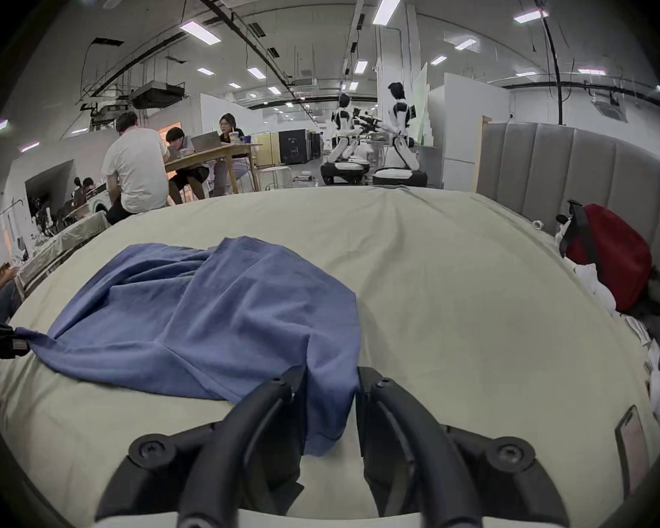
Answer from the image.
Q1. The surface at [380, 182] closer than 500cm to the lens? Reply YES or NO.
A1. YES

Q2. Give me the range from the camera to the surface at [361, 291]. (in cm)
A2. 25.2cm

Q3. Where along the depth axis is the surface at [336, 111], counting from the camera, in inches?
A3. 111.4in

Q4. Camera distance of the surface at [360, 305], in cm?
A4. 23.1cm

